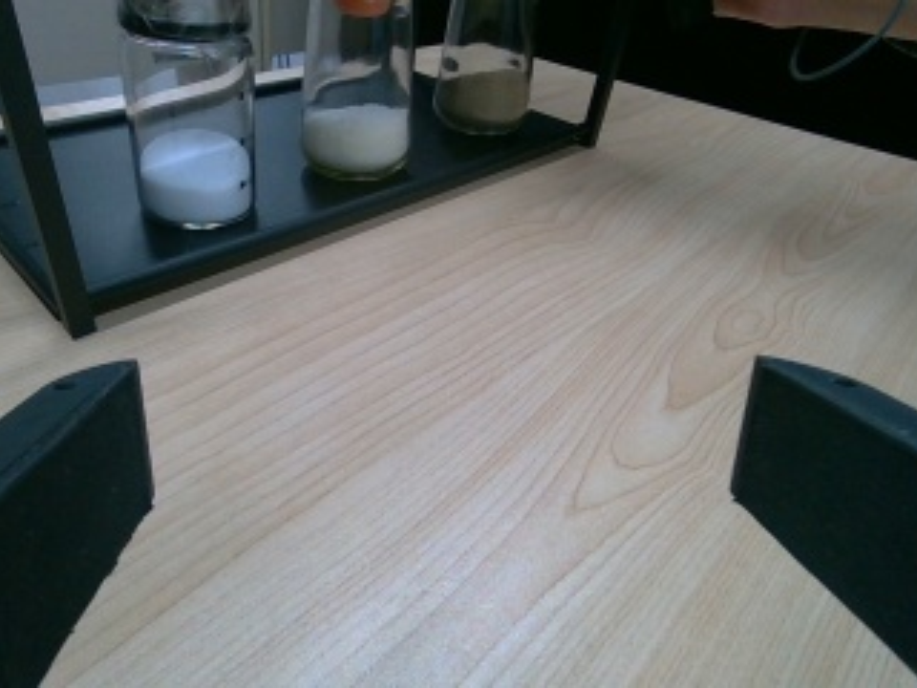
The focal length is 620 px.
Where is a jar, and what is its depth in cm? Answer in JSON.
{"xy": [359, 30], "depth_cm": 32.7}
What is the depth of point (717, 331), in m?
0.292
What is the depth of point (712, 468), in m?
0.218
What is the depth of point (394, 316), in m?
0.279
